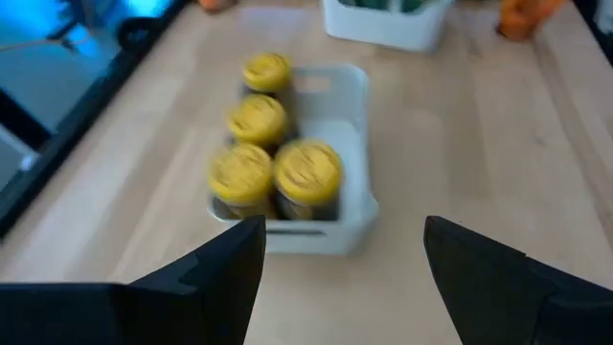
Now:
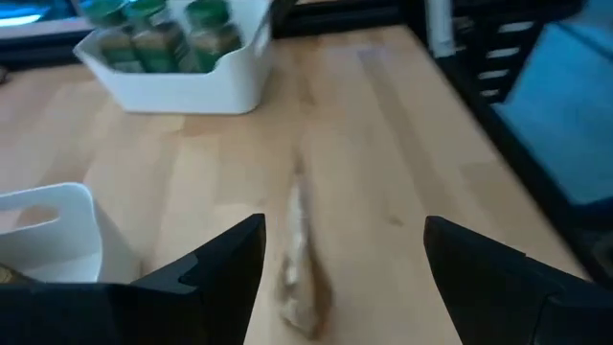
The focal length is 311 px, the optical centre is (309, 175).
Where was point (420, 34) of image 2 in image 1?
[583, 11]
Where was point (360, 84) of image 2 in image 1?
[521, 47]
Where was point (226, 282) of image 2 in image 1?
on the gripper
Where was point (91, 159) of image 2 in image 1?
[309, 64]
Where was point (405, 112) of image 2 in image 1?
[559, 75]
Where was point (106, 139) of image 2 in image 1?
[318, 53]
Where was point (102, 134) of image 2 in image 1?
[313, 49]
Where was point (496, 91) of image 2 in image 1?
out of view
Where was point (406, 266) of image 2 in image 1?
[544, 174]
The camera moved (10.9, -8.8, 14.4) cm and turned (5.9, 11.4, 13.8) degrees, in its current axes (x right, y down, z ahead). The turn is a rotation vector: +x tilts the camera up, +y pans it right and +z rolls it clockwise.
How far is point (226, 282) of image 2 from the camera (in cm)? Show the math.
Same point in image 1: it moves with the camera, so can't triangulate
Depth: about 7.1 cm
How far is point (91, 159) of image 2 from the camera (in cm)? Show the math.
Same point in image 1: (309, 64)
Lens distortion: small
Without the rotation = (309, 64) rotated by (-5.9, -11.4, -13.8) degrees = (225, 107)
Disparity in x = 225 - 91 = 134 px
Pixels from centre = 225 - 309 = -84 px
Depth = (focal length * move right - pixels from centre * move ahead) / disparity = (311 * 10.9 - (-84) * 14.4) / 134 = (3389.9 - (-1209.6)) / 134 = 4599.5 / 134 = 34.3 cm
